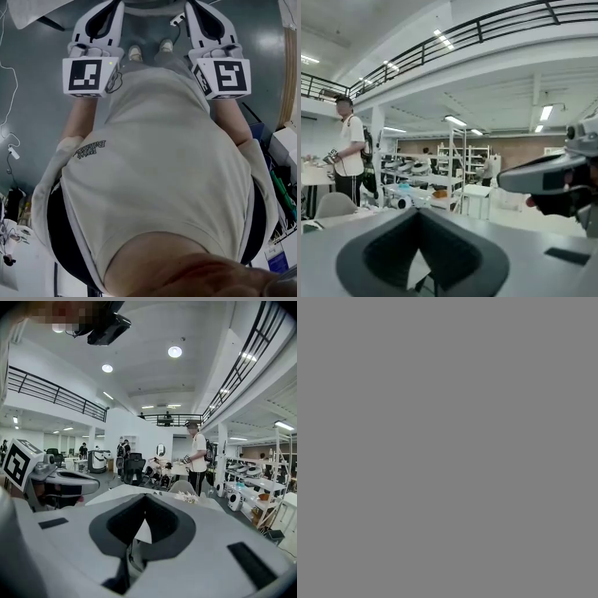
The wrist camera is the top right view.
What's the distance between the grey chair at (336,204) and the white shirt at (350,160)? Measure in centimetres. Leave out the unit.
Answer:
53.9
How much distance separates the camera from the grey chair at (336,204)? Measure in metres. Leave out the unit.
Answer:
0.929
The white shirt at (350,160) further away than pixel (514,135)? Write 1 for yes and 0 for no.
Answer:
0
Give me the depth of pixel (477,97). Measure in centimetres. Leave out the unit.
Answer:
345.4
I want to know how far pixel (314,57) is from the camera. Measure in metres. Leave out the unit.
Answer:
4.200
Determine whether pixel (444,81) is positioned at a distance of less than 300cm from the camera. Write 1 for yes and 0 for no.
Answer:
1
